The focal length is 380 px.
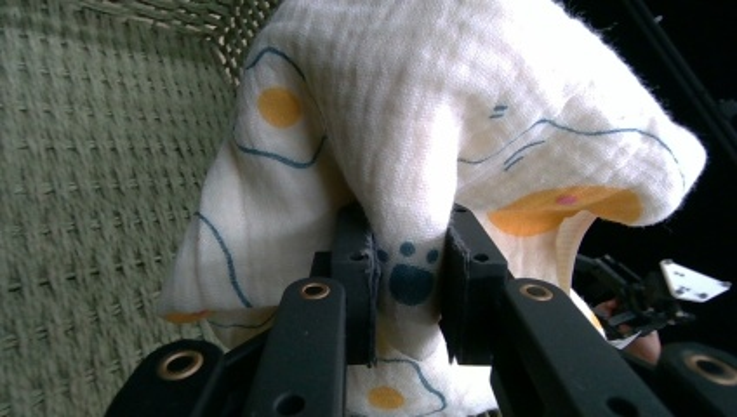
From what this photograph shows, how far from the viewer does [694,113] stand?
0.694 meters

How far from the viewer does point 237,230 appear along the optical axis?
3.88 inches

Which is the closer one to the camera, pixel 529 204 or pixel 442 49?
pixel 442 49

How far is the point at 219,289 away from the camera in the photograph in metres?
0.099

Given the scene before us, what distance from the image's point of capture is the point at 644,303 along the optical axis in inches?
18.31

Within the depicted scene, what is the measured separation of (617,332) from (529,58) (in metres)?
0.501

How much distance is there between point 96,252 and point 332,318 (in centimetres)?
18.8

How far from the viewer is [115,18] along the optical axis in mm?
257

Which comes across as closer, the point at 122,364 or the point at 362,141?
the point at 362,141

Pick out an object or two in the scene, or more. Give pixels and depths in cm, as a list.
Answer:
- basket floor [87,174]: 20.6 cm
- cloth [487,112]: 8.3 cm

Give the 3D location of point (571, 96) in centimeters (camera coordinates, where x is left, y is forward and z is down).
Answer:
(-5.2, 9.5, -2.8)

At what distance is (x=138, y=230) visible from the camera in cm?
21.1

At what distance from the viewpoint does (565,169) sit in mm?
93

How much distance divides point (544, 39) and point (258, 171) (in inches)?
2.92

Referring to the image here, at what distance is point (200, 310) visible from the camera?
0.337 feet

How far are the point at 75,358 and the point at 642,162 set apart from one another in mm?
233

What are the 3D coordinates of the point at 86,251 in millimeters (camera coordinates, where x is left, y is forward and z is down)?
(143, 191, 22)

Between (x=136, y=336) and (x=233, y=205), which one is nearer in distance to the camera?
(x=233, y=205)
